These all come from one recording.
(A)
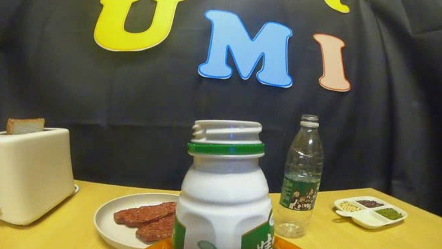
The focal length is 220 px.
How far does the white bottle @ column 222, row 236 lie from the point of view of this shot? 8.3 cm
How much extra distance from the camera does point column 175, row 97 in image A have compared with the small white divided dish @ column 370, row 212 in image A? 28.6 cm
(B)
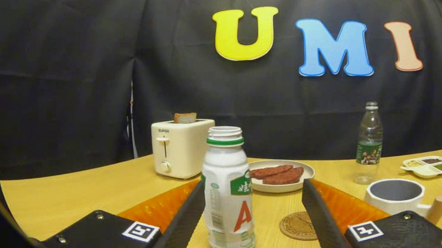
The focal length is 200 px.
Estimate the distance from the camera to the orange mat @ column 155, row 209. 10.6 cm
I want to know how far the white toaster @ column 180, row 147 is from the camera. 48.0 cm
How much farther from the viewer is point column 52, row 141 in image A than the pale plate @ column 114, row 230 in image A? 4.5 cm
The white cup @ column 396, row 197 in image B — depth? 16.5 cm
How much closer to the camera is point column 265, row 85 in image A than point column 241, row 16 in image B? 12.4 cm
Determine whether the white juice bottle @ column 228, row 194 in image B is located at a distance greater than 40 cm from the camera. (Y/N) N
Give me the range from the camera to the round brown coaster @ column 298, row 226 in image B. 26.4 cm
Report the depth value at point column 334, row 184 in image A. 73.4 cm
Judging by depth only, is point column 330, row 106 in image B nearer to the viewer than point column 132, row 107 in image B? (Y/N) Y
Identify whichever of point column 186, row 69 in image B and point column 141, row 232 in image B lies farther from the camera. point column 186, row 69 in image B
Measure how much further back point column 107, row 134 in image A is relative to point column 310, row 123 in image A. 28.8 cm
